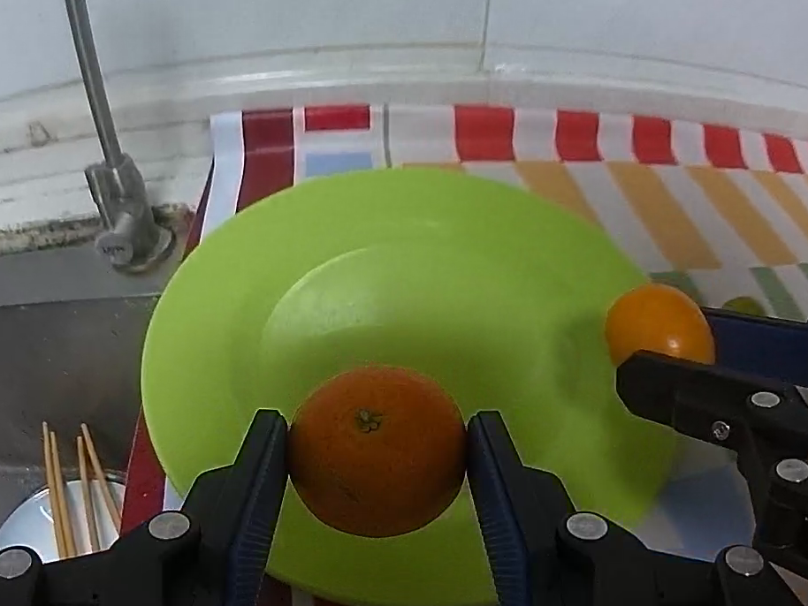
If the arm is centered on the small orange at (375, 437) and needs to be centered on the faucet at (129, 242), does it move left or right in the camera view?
Left
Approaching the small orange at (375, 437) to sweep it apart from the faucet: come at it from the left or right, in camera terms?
Left
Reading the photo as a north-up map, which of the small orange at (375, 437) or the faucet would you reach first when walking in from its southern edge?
The small orange
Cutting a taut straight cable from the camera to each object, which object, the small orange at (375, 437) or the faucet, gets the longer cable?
The faucet
